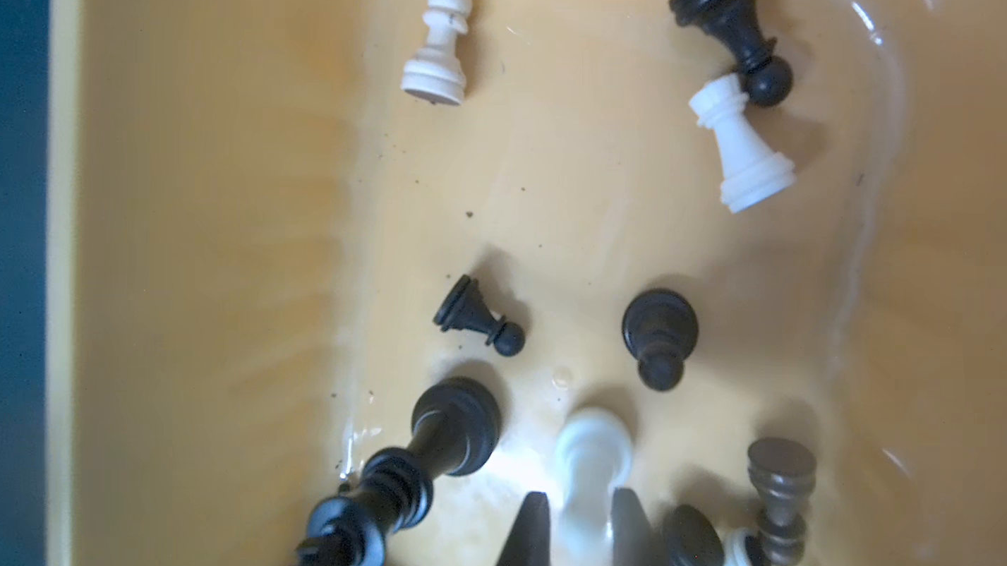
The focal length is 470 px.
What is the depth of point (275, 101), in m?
0.108
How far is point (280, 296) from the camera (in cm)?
12.2
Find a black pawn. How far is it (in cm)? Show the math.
Position in the image: (464, 311)
Endpoints: (446, 296), (521, 349)
Size in the image = √((521 − 446)² + (349 − 296)²) = 92 px
Actual size ≈ 2.5 cm
Depth = focal length × actual size / size in the image = 470 × 2.5 / 92 = 12.8 cm
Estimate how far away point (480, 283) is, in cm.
13.6
